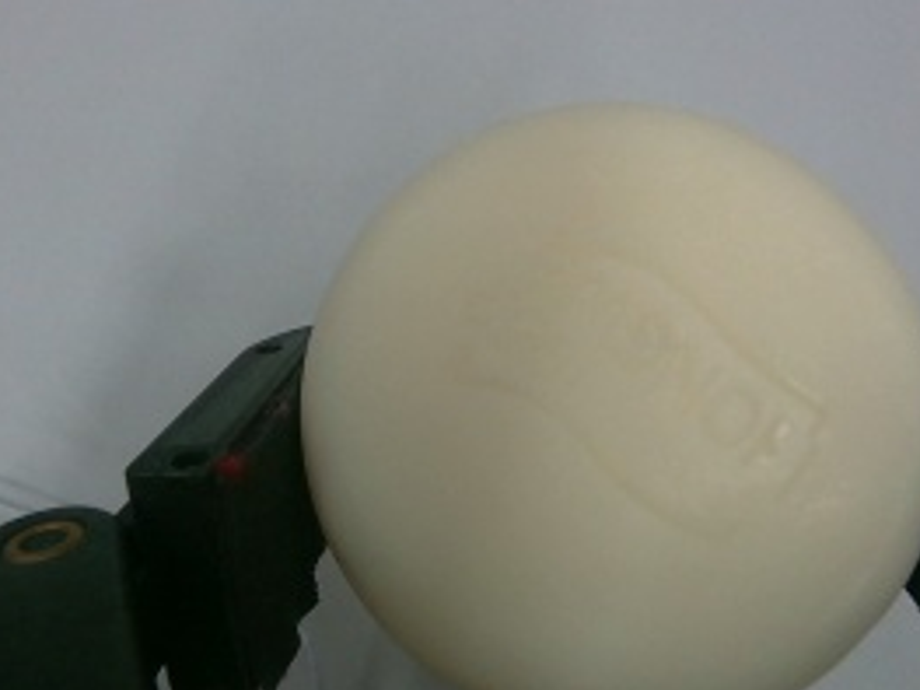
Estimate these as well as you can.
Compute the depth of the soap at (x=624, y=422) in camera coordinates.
The camera is 6.8 centimetres from the soap at (x=624, y=422).
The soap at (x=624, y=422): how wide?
Something like 6.1 centimetres.
